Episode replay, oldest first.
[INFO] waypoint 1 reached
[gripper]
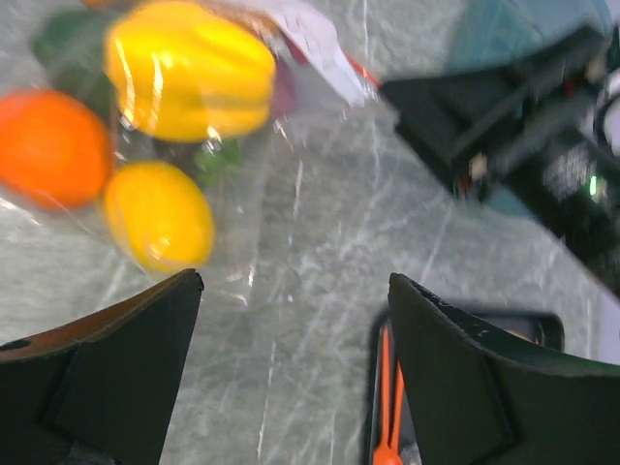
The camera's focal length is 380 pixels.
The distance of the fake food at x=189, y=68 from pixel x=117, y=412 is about 18 centimetres.
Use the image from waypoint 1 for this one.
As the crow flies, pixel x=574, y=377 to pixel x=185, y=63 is 22 centimetres.
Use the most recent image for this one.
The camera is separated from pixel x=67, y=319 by 28 centimetres.
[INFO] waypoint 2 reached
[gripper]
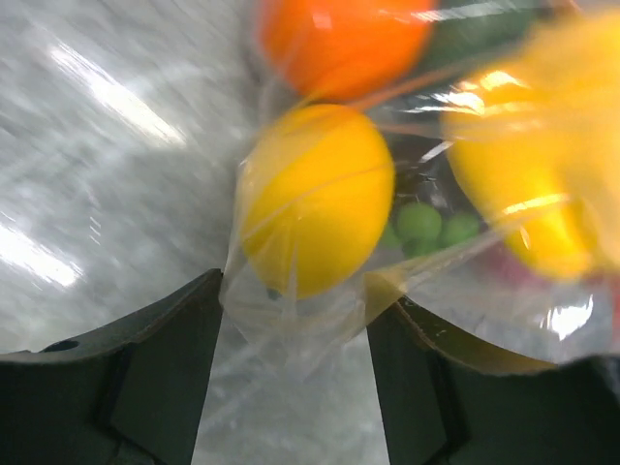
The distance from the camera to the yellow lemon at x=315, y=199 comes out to 14 centimetres.
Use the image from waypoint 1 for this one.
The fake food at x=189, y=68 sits 21 centimetres from the camera.
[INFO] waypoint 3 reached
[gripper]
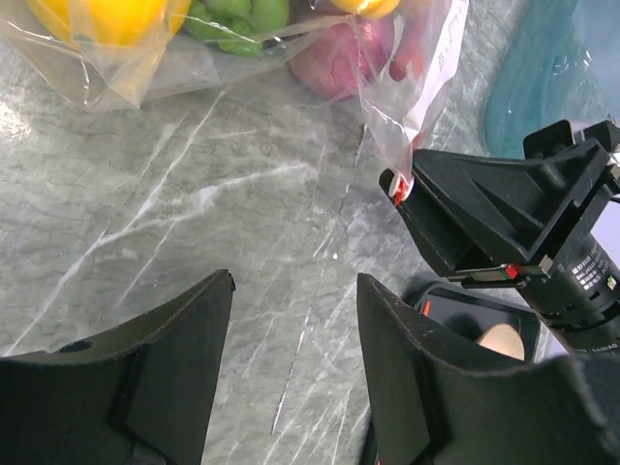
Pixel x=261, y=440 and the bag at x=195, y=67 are 27 centimetres apart.
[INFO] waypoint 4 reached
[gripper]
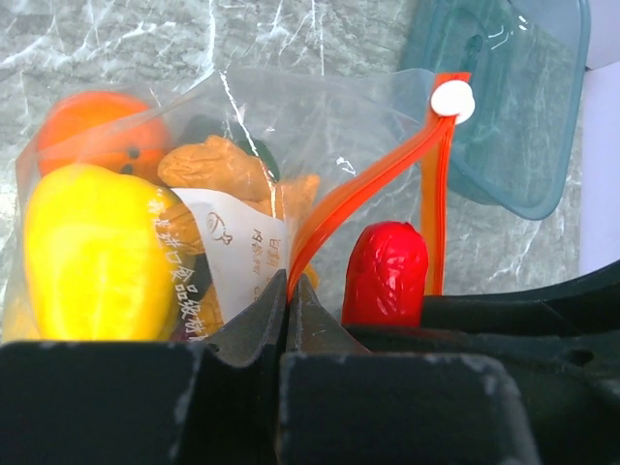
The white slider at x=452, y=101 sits 15 centimetres from the camera.
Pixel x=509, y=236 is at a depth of 52 centimetres.
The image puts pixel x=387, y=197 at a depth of 40 centimetres.
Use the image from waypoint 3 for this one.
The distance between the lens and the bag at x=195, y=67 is 22 centimetres.
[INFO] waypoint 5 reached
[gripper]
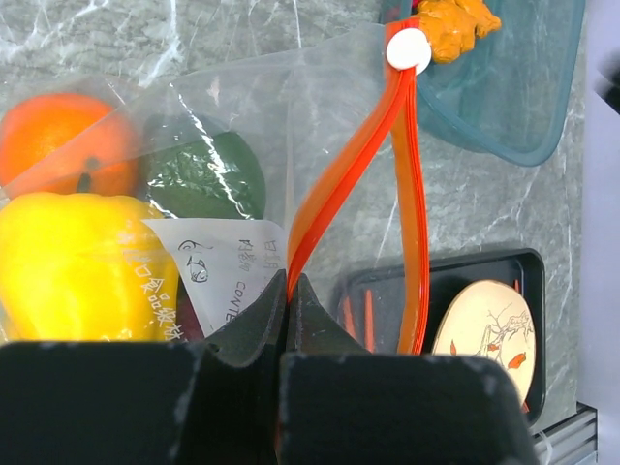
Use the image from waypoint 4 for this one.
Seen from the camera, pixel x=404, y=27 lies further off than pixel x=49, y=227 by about 26 centimetres.
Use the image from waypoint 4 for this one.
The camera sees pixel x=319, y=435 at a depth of 3 centimetres.
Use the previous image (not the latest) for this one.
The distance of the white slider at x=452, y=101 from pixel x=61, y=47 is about 26 centimetres.
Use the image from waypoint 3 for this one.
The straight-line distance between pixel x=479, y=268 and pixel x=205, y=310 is 18 centimetres.
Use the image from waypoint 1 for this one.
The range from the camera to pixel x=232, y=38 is 22 centimetres.
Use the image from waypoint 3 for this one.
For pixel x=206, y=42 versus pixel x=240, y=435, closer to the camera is pixel x=206, y=42.
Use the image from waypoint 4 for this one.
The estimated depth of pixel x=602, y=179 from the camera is 63 centimetres.
